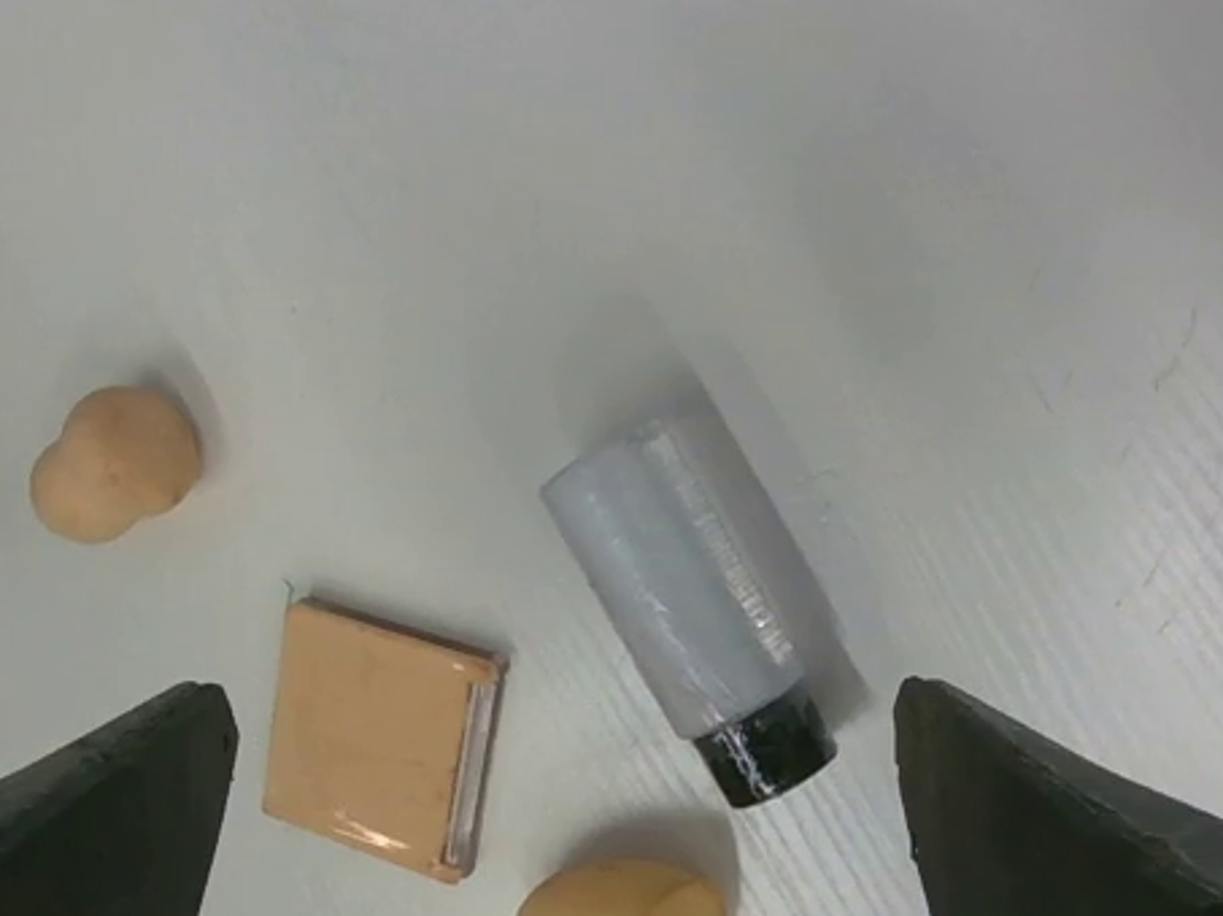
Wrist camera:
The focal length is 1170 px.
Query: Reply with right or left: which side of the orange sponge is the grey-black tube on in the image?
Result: Right
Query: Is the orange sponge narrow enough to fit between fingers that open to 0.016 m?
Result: No
